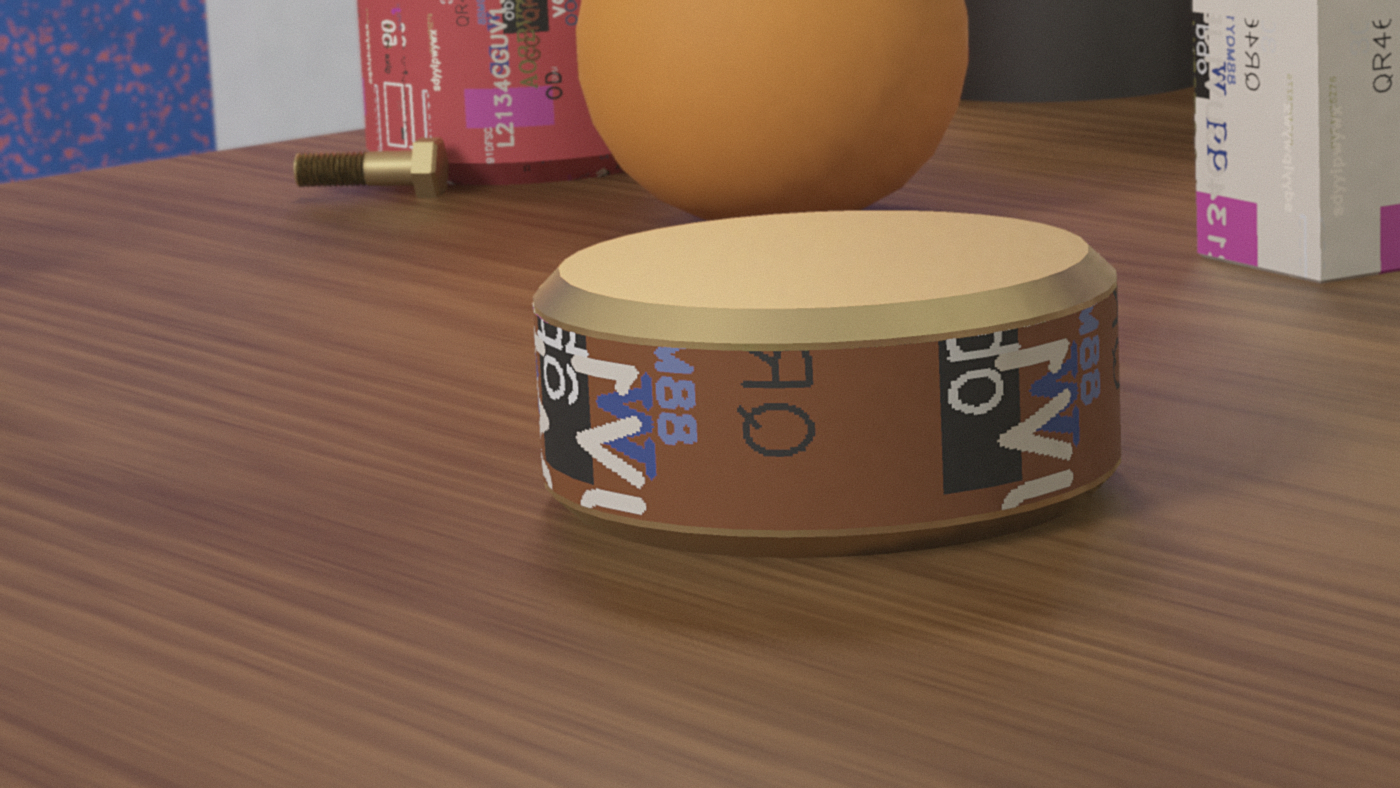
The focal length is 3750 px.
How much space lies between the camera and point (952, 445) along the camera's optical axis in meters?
0.511

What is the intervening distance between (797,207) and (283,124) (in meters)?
1.490

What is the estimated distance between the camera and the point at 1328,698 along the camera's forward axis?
442 millimetres

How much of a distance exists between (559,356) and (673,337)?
0.025 metres

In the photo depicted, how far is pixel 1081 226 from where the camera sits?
2.491ft

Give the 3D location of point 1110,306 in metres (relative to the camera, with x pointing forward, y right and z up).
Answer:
(0.533, 0.058, 0.012)

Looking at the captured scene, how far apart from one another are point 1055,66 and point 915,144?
0.184m

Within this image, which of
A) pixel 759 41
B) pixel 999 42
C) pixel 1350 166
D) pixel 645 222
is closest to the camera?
pixel 1350 166

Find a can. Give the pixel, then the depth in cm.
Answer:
[828,382], 50.6 cm

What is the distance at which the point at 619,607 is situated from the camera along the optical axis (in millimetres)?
496

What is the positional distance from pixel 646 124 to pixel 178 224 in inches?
4.87

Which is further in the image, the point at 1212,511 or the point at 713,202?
the point at 713,202

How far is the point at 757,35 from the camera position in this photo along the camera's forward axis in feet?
2.405

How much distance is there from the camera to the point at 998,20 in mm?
933

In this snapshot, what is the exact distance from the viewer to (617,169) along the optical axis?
852 millimetres

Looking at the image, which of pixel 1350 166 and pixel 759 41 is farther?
pixel 759 41

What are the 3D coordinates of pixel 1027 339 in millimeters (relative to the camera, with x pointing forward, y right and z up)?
(515, 45, 7)

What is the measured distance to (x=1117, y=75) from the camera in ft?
3.059
